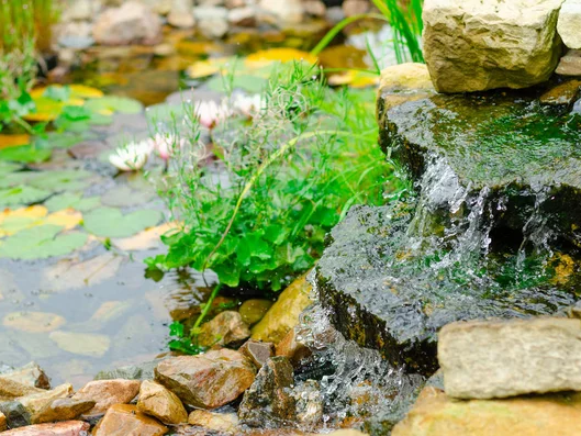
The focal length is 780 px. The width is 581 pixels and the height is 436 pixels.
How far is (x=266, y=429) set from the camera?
2.55 m

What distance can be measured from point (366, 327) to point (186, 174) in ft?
4.38

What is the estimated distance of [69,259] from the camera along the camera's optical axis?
392 cm

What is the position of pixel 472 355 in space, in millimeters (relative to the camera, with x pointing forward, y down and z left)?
(1879, 332, -441)

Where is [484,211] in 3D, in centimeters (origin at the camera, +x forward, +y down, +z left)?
(250, -2, -63)

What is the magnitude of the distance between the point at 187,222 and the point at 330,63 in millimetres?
3417

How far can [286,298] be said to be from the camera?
128 inches

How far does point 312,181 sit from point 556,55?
42.8 inches

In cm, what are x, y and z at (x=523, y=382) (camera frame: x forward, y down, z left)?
(185, 39, -56)

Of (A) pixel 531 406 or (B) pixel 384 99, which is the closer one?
(A) pixel 531 406

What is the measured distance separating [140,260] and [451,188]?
6.28ft

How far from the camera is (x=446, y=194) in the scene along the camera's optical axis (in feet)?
8.45

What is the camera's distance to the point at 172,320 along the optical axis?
3496 millimetres

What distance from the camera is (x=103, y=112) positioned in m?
5.60

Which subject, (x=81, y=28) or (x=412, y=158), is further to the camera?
(x=81, y=28)

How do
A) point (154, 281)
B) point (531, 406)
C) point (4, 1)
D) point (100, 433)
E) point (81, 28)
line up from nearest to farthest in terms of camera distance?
point (531, 406) < point (100, 433) < point (154, 281) < point (4, 1) < point (81, 28)

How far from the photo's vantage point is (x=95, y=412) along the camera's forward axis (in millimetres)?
2752

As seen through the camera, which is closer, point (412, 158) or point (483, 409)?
point (483, 409)

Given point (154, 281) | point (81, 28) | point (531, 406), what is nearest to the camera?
point (531, 406)

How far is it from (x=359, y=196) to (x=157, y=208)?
1.34 meters

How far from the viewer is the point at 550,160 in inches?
99.1

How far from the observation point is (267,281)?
348 cm

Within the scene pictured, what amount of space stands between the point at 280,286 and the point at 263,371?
88 centimetres
